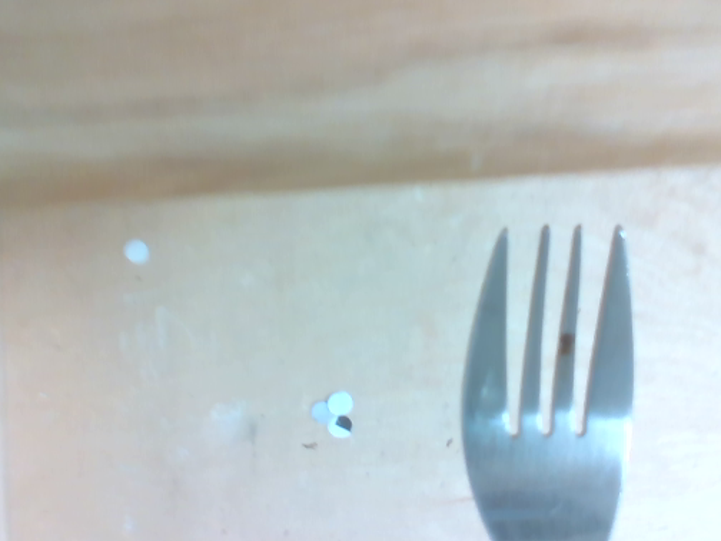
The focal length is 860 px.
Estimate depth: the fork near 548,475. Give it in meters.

0.317 m

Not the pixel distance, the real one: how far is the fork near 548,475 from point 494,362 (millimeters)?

45 mm

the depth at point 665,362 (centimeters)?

32.0 cm

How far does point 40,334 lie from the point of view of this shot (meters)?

0.316 m

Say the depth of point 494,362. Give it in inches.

12.5 in

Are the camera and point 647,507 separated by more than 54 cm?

no

